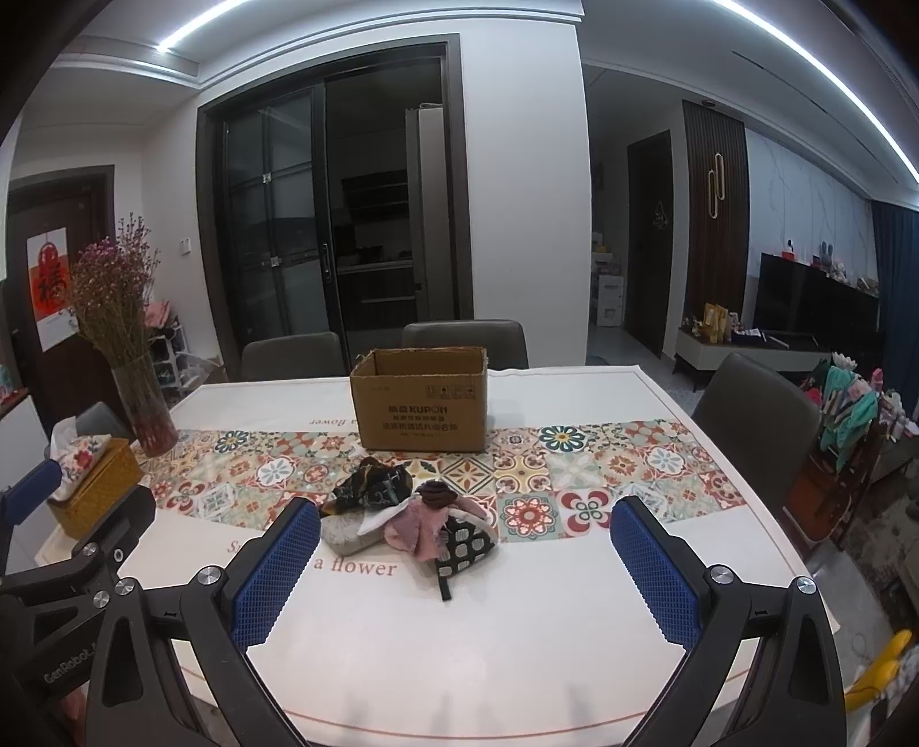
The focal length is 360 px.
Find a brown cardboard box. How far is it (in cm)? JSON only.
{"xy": [416, 400], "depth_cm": 59.0}
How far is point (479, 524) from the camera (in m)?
0.407
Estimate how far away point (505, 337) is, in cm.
101.6
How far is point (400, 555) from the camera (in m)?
0.433
